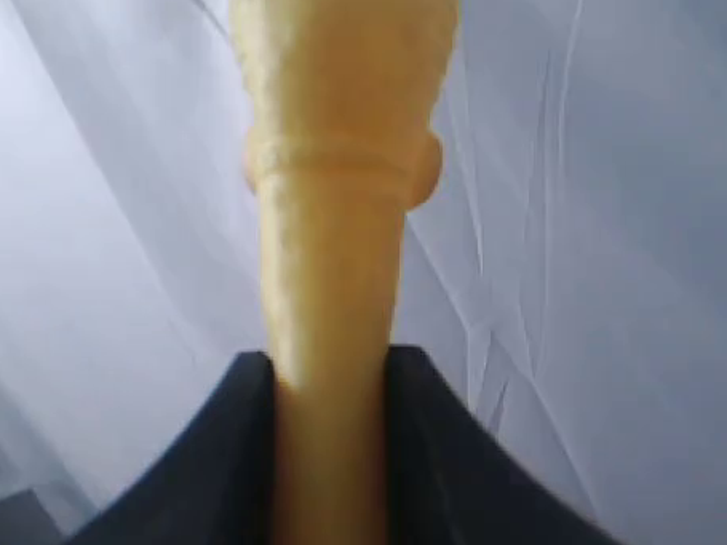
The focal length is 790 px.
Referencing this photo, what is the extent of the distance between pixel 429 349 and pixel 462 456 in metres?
0.56

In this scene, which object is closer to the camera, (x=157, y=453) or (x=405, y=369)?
(x=405, y=369)

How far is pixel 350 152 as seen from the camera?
10.7cm

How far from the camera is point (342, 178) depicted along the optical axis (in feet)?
0.35

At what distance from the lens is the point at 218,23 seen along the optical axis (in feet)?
1.94

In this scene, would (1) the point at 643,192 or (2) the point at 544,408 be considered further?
(2) the point at 544,408

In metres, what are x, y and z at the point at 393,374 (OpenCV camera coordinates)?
(0.004, 0.013, 0.103)

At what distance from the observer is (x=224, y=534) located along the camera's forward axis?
7.4 cm

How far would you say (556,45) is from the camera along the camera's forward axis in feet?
1.66

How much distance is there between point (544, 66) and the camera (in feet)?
1.69

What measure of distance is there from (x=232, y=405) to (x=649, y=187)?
48.0cm

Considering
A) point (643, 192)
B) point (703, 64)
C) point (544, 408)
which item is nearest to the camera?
point (703, 64)

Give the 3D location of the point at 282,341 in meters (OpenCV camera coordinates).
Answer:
(-0.011, 0.009, 0.108)

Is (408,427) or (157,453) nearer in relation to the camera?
(408,427)

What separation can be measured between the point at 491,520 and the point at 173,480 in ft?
0.10

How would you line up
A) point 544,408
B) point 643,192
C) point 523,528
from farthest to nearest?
point 544,408, point 643,192, point 523,528

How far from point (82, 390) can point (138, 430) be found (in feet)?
0.24

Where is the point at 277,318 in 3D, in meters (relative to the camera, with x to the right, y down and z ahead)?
(-0.012, 0.006, 0.109)

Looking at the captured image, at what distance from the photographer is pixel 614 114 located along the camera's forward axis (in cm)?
51.2

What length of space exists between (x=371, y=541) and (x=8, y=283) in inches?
31.79

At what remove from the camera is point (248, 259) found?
0.67 meters

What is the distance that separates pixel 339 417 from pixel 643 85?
45.8cm

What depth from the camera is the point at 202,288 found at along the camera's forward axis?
0.70 meters
